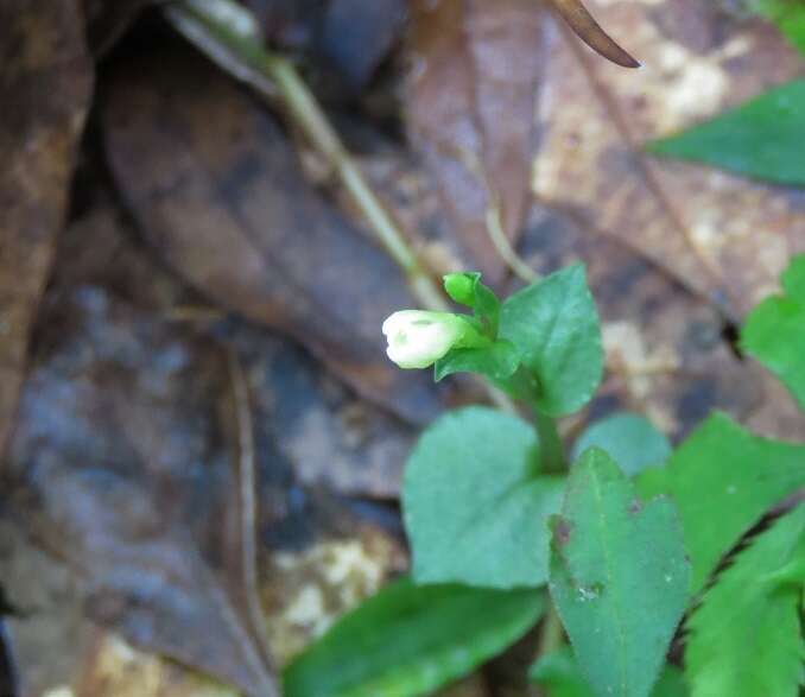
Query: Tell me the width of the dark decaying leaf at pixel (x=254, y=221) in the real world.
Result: The true width of the dark decaying leaf at pixel (x=254, y=221) is 18 mm.
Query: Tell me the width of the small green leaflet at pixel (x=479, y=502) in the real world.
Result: The true width of the small green leaflet at pixel (x=479, y=502) is 16 mm.
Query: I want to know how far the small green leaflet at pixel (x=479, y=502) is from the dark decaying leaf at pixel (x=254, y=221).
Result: The 3D distance between the small green leaflet at pixel (x=479, y=502) and the dark decaying leaf at pixel (x=254, y=221) comes to 50 mm.
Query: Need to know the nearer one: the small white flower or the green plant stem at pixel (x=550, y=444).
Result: Between the green plant stem at pixel (x=550, y=444) and the small white flower, the nearer to the camera turns out to be the small white flower.
